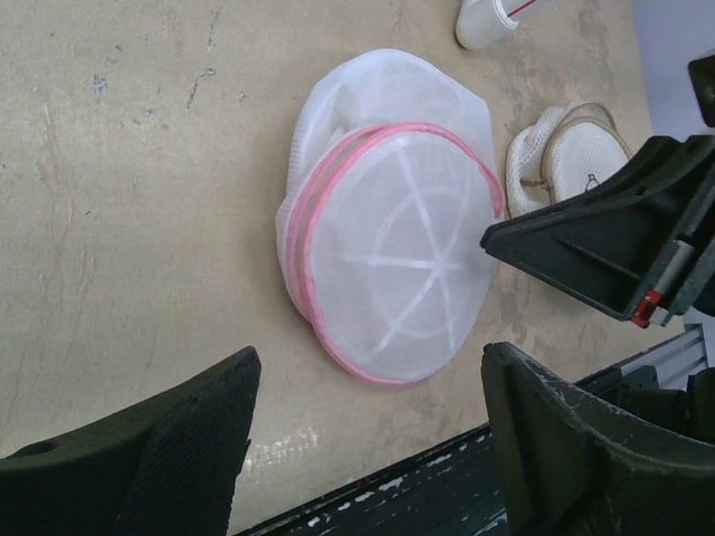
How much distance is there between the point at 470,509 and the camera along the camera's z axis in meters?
0.336

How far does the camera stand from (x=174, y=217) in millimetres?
248

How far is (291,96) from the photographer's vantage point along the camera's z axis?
0.297 metres

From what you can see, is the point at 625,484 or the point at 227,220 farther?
the point at 227,220

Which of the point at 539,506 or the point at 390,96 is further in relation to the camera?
the point at 390,96

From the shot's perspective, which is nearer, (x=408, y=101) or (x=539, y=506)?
(x=539, y=506)

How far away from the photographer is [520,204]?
1.329 feet

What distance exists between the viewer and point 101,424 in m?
0.092

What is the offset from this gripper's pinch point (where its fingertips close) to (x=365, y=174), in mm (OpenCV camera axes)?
(-2, -75, 104)

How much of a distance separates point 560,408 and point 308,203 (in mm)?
180

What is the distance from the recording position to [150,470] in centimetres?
8.6

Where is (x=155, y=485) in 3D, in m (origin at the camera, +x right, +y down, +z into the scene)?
(-0.035, 0.038, 0.087)

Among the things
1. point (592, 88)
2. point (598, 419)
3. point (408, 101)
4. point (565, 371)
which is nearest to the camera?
point (598, 419)

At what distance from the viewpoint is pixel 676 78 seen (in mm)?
648

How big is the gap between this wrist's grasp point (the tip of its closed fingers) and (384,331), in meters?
0.129

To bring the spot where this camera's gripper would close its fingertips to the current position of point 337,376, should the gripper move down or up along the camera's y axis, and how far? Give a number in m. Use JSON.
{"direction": "down", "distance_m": 0.039}

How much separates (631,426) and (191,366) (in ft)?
0.689

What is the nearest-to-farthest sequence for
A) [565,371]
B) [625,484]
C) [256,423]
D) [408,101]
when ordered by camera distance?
[625,484], [256,423], [408,101], [565,371]

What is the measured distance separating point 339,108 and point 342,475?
210 millimetres

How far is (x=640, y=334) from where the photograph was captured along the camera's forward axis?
0.547 meters

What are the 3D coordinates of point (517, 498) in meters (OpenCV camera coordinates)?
(0.041, 0.059, 0.118)

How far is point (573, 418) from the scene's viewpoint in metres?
0.083

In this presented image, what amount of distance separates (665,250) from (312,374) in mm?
201

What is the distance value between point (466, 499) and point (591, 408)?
0.937ft

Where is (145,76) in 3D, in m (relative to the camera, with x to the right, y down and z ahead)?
(-0.104, -0.095, 0.249)

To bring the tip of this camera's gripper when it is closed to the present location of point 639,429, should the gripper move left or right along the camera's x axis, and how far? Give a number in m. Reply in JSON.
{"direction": "right", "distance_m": 0.041}

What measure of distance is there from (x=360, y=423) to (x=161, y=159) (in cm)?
18.6
